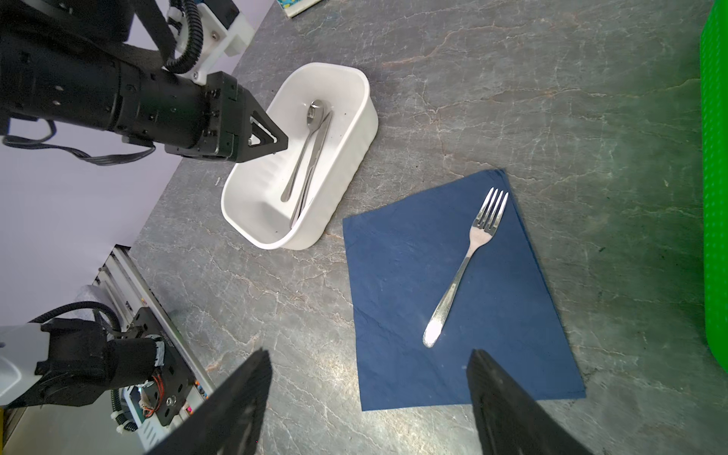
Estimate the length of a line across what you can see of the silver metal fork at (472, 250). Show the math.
Real size ≈ 17.1 cm
Opposite edges: (425, 345), (502, 191)
Apparent size = √((502 − 425)² + (345 − 191)²) = 172 px
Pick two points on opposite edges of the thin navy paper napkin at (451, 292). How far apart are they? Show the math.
Real size ≈ 19.8 cm
Opposite edges: (352, 303), (545, 283)
Apparent size = √((545 − 352)² + (303 − 283)²) = 194 px
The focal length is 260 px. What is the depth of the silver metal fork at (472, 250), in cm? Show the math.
Distance = focal length × real size ÷ apparent size = 260 × 17.1 ÷ 172 = 25.8 cm
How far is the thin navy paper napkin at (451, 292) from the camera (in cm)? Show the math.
Distance = focal length × real size ÷ apparent size = 260 × 19.8 ÷ 194 = 26.5 cm
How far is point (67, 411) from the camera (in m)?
0.476
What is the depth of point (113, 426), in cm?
41.4
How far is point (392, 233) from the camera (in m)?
0.311
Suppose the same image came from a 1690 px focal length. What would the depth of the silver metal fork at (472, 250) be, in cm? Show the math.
Distance = focal length × real size ÷ apparent size = 1690 × 17.1 ÷ 172 = 168.0 cm
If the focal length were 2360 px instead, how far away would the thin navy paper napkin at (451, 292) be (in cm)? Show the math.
Distance = focal length × real size ÷ apparent size = 2360 × 19.8 ÷ 194 = 240.9 cm
